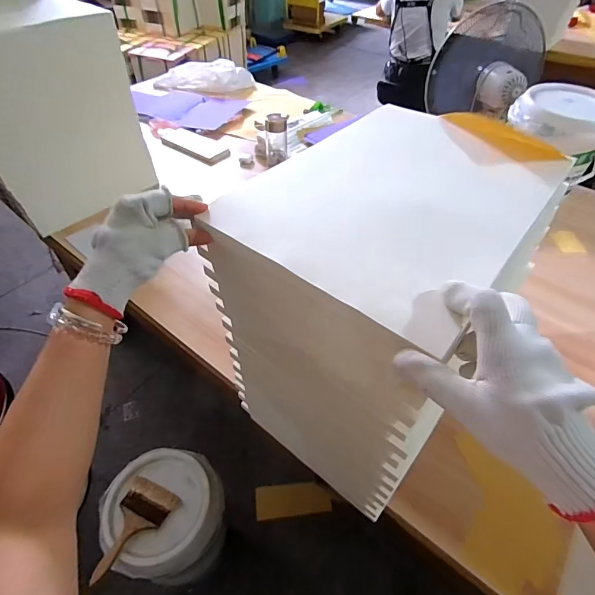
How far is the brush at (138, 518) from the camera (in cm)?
85.8
